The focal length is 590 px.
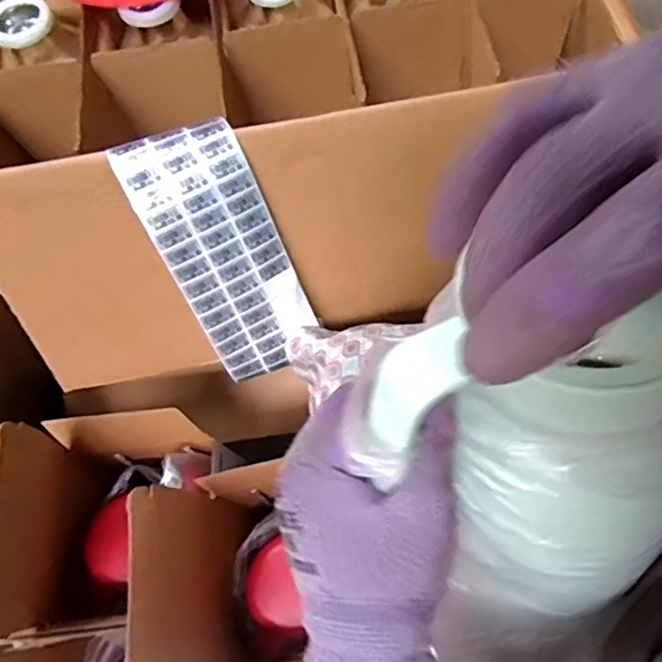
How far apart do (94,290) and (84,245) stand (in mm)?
52

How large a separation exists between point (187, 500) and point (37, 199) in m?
0.29

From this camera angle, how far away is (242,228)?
0.51 metres

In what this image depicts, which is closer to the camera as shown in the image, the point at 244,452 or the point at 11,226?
the point at 11,226

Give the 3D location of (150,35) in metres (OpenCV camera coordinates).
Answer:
(-0.170, -0.284, 0.571)

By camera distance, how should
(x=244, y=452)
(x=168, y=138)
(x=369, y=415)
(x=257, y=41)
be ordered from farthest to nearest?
1. (x=244, y=452)
2. (x=257, y=41)
3. (x=168, y=138)
4. (x=369, y=415)

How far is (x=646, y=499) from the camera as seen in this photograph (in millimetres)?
216

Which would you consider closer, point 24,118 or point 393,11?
point 393,11

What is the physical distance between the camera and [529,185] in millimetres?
142

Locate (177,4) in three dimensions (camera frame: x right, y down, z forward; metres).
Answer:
(-0.143, -0.308, 0.558)

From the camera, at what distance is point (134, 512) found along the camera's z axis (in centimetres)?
44.2

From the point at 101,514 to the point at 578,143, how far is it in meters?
0.61

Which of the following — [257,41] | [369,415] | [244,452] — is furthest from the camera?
[244,452]

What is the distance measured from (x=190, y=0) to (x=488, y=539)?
0.57 meters

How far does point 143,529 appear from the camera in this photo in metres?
0.44

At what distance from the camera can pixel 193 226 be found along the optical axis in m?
0.50

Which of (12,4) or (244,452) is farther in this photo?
(244,452)

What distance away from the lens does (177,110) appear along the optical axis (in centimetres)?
58.5

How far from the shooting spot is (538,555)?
0.24 meters

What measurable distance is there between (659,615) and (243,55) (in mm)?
551

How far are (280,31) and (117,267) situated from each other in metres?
0.29

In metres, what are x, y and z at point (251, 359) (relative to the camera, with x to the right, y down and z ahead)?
(-0.072, 0.025, 0.572)

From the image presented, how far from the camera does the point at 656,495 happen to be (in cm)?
21.7
